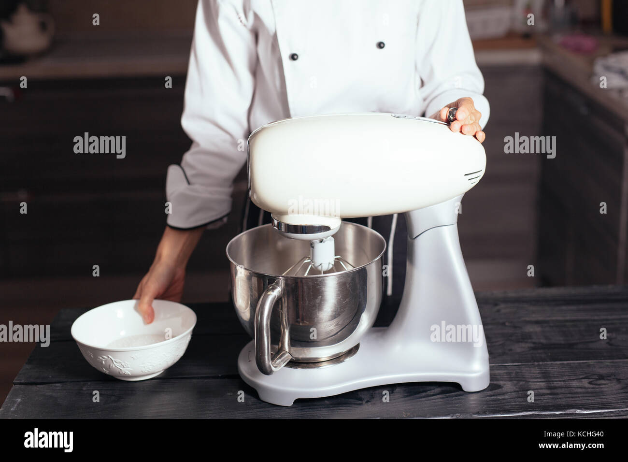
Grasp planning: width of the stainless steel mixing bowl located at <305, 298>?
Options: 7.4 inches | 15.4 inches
7.4 inches
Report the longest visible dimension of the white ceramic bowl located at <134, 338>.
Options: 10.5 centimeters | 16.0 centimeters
16.0 centimeters
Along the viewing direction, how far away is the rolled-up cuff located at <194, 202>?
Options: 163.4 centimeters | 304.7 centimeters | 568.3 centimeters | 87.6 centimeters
163.4 centimeters
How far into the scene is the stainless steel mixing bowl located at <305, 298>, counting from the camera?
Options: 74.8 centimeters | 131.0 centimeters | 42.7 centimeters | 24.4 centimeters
131.0 centimeters
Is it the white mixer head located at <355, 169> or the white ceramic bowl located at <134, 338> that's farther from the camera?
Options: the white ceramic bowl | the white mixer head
the white ceramic bowl
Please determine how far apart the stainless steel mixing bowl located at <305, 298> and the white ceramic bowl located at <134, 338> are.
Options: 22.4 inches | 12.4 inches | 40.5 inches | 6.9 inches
12.4 inches
